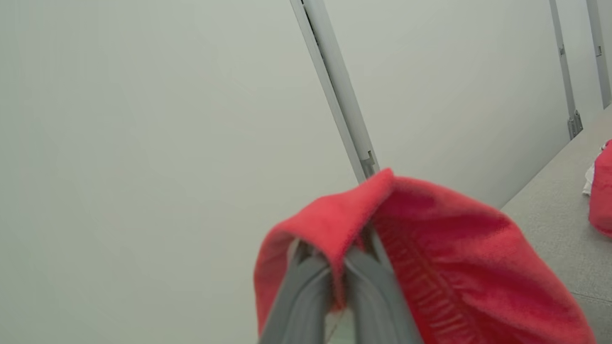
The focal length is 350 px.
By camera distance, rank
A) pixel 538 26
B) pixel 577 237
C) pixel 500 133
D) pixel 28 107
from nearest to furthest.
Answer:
1. pixel 577 237
2. pixel 28 107
3. pixel 500 133
4. pixel 538 26

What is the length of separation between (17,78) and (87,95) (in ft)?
0.257

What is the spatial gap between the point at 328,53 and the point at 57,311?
63.1 cm

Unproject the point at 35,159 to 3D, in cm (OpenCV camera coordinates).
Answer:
(-35.3, -1.6, 48.6)

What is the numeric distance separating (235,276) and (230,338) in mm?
108

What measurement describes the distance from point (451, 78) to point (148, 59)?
750 mm

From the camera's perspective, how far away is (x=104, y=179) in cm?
52.5

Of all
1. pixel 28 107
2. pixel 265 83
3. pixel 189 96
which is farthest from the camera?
pixel 265 83

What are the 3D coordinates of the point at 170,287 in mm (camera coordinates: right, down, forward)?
(-212, 183, 564)

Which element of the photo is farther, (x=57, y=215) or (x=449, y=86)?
(x=449, y=86)

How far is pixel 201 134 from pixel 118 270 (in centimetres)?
24.1

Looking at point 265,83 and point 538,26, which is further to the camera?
point 538,26

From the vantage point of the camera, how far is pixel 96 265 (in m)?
0.516

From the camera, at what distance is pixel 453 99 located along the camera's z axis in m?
0.939

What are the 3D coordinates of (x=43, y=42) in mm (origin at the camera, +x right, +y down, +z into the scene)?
(-346, -171, 493)

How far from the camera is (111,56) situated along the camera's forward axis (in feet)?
1.752

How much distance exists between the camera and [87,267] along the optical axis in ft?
1.674

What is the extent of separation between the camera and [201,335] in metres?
0.585

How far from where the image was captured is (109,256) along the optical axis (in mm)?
524

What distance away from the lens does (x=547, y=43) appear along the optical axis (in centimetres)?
124.0

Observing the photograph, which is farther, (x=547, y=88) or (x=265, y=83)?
(x=547, y=88)

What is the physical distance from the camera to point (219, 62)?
614 millimetres
